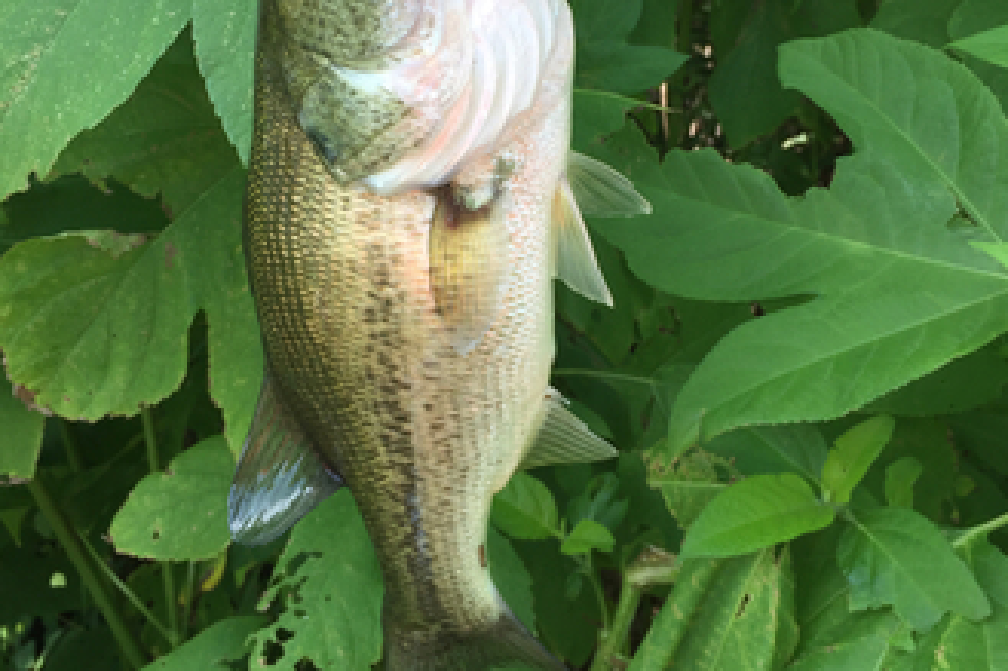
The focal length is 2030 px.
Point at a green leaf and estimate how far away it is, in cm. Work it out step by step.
Position in the image: (844, 240)
Opposite edges: (672, 418), (994, 102)
Size in pixels = √((994 - 672)² + (418 - 102)²) = 451 px
Actual size ≈ 12.5 cm
Distance = focal length × actual size / size in pixels = 2030 × 12.5 / 451 = 56.3 cm
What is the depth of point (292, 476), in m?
0.564
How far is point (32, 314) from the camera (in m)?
0.650
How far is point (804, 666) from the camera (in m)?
0.550
